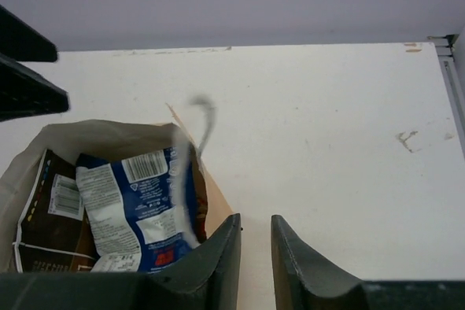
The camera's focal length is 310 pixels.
The separation between the fingertips and the packet located at (53, 242) measures 23.2 cm.
From the end effector fingertips to the paper bag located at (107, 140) it is 21.7 cm.
